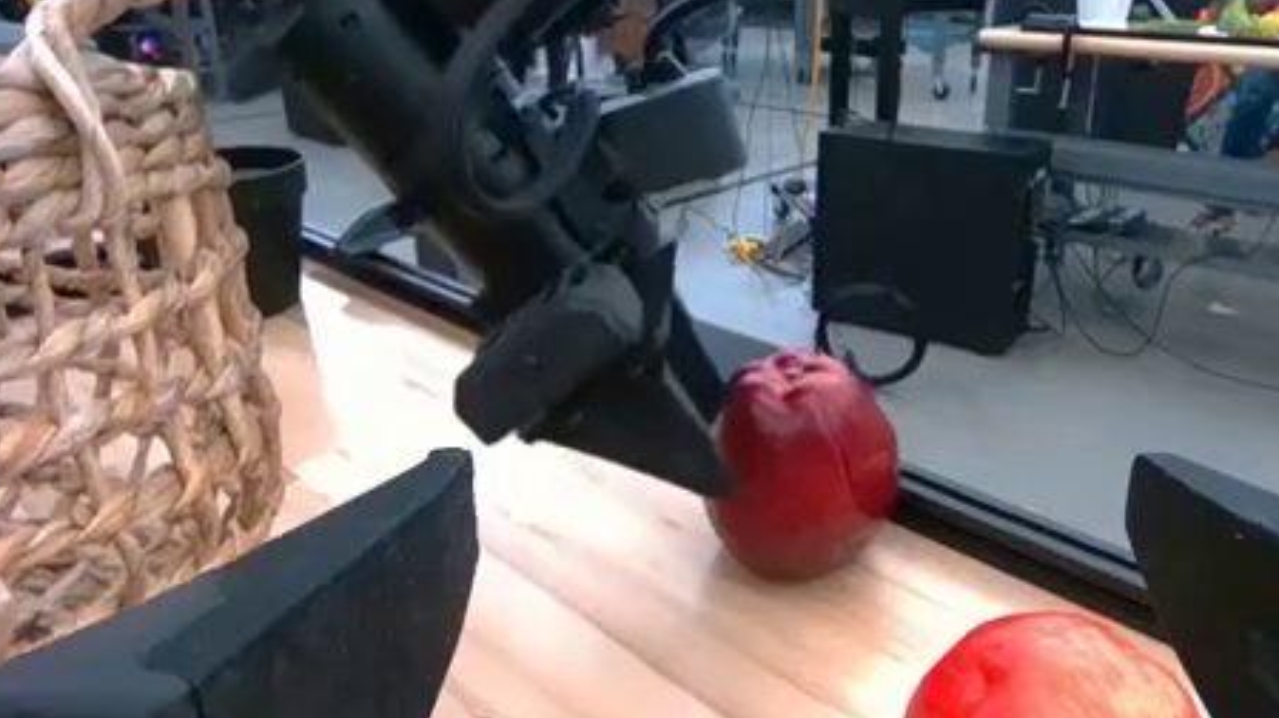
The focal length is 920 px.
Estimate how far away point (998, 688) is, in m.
0.229
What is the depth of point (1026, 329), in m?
2.849
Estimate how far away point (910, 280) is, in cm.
281.3
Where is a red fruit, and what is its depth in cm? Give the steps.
Location: (799, 517)
Opposite edges: (790, 577), (822, 357)
Size in pixels = √((822 − 790)² + (577 − 357)²) = 222 px
Physical size ≈ 8.5 cm
Distance = focal length × physical size ÷ size in pixels = 920 × 8.5 ÷ 222 = 35.2 cm
